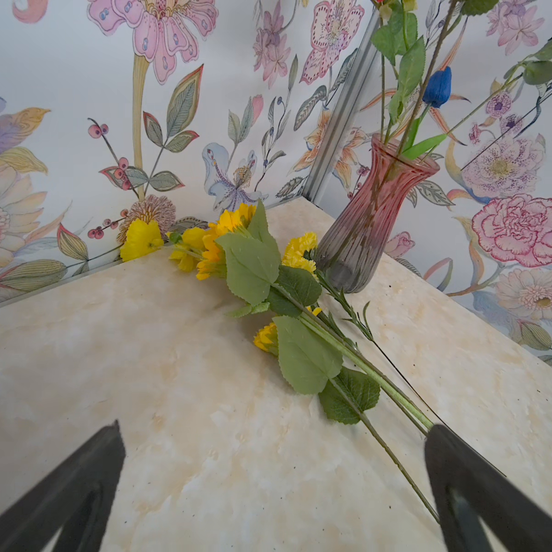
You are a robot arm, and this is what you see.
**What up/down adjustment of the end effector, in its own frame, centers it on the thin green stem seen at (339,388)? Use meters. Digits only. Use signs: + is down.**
+0.174

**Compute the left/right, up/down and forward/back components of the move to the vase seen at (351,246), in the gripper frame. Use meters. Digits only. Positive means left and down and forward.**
(-0.117, +0.098, +0.378)

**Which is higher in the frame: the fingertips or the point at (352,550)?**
The fingertips

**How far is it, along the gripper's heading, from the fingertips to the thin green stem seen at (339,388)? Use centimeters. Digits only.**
18.5

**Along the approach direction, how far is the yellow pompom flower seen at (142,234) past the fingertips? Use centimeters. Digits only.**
32.8

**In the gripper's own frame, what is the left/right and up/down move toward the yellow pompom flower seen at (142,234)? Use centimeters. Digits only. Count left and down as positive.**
(+17.7, +6.1)

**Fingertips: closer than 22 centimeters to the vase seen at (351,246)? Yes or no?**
No

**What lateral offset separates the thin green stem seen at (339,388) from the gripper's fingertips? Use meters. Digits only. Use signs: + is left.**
-0.070

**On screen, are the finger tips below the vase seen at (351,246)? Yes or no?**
Yes

